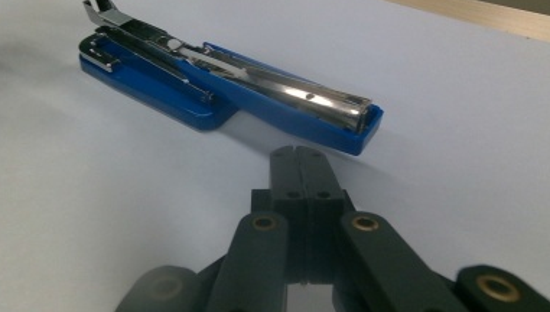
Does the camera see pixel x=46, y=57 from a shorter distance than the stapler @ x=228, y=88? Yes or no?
no

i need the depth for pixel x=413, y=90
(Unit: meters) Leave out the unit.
0.205

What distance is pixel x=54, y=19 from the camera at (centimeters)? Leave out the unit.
27.4

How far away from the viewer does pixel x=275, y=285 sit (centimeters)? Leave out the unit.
5.0

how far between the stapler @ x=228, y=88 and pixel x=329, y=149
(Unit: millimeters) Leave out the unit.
63

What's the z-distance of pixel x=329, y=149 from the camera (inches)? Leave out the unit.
6.8

